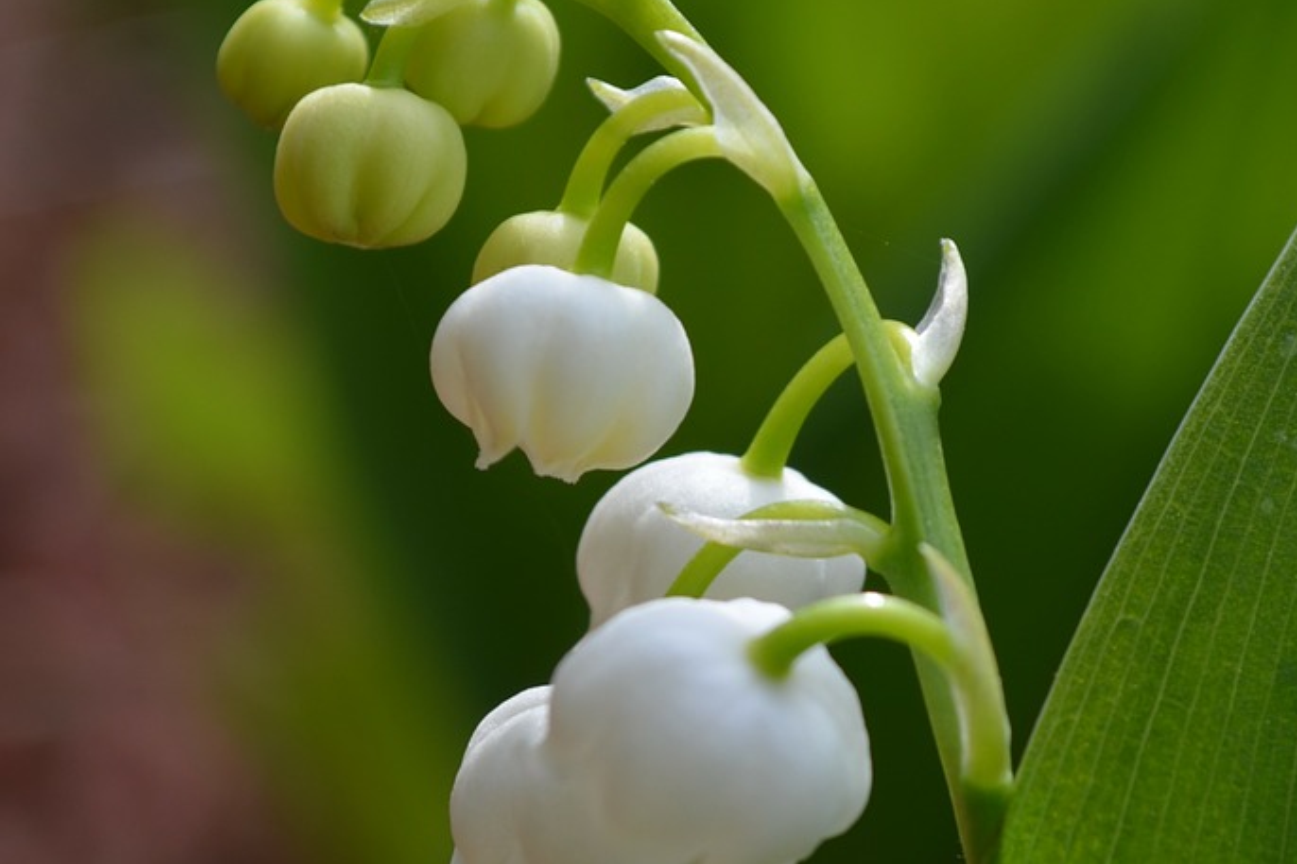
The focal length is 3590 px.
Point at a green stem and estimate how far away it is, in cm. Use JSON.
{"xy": [902, 479], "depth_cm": 10.3}
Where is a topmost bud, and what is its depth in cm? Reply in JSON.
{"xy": [286, 55], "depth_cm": 11.1}
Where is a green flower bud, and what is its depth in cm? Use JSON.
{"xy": [369, 167], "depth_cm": 11.0}
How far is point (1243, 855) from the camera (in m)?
0.106
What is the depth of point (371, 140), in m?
0.109
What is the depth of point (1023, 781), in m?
0.105
